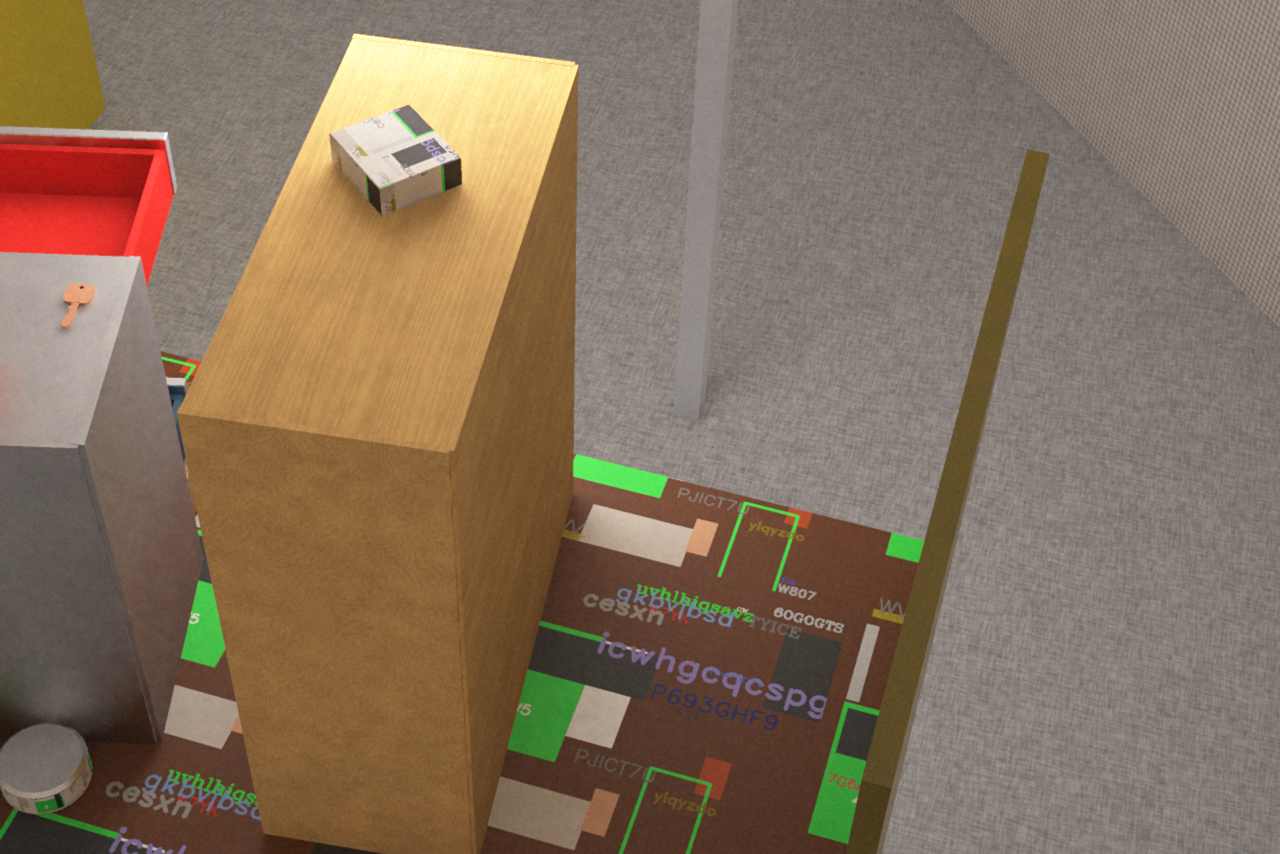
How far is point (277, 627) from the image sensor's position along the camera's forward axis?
1.547m

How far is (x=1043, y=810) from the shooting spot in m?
2.678

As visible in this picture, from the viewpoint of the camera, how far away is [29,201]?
1876 millimetres

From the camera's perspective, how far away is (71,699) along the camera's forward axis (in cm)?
180.2

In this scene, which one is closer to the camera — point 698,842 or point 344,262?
point 344,262

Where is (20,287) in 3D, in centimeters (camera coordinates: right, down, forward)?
(-54.5, -12.3, 167.4)

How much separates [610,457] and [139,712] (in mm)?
1385

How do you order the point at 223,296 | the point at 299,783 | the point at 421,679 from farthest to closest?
the point at 223,296 > the point at 299,783 > the point at 421,679

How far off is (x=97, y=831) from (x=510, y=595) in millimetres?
454

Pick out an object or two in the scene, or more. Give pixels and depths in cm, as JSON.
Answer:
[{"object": "can", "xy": [44, 768], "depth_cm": 179.0}]

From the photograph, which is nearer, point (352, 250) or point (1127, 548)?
point (352, 250)

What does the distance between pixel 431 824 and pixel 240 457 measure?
1.584ft

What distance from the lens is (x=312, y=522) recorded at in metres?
1.441

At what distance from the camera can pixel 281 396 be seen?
4.565 feet

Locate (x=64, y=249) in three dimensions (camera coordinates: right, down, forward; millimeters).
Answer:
(-553, -171, 1830)

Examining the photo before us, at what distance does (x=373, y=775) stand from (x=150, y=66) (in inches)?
97.07

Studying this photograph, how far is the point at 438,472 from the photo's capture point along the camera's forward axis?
1375 mm

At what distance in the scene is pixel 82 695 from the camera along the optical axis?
179.7 centimetres
